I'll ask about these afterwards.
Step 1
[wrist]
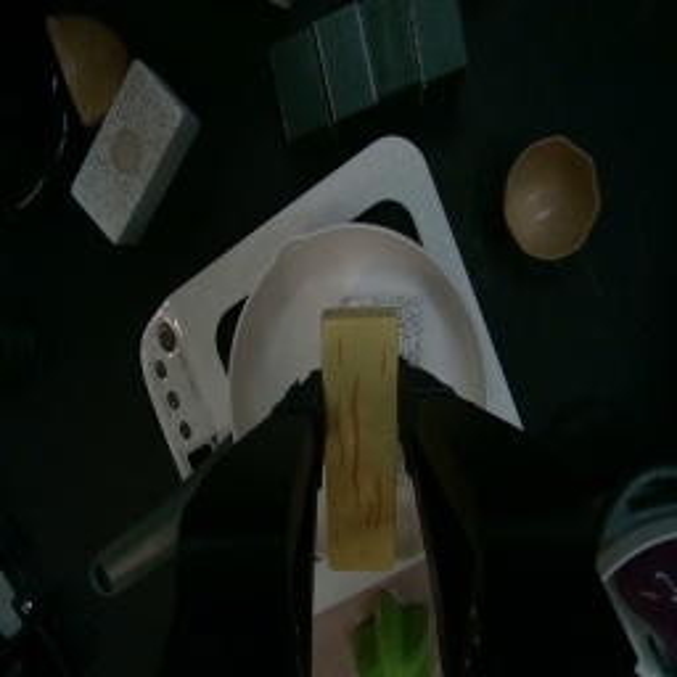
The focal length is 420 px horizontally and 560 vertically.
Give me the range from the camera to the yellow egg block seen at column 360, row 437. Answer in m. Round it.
0.13
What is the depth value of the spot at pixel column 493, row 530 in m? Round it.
0.07
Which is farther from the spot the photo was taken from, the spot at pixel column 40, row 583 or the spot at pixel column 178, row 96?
spot at pixel column 40, row 583
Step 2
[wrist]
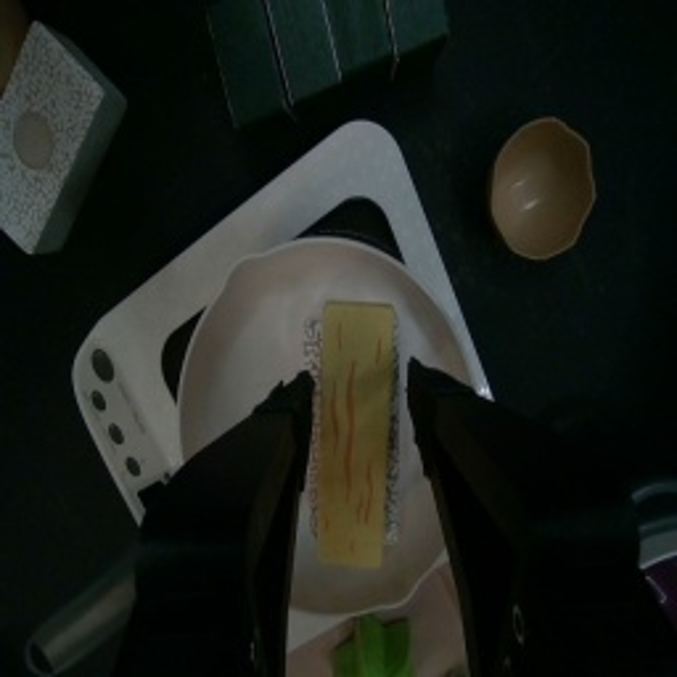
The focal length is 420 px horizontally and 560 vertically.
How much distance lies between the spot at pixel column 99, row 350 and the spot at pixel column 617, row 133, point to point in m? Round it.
0.25
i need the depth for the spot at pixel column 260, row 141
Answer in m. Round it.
0.20
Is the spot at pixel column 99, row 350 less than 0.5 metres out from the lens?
yep
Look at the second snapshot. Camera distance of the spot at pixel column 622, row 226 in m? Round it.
0.20
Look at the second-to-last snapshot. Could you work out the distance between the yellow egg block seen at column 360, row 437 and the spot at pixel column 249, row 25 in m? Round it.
0.20
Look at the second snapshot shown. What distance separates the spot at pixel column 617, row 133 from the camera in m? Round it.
0.19
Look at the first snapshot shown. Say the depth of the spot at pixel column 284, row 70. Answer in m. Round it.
0.20
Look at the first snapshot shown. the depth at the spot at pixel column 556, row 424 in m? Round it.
0.23
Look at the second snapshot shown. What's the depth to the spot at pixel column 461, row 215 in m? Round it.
0.20
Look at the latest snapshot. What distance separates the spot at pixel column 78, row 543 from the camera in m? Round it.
0.24
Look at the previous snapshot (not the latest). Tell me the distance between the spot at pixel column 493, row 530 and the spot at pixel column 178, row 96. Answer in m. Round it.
0.25
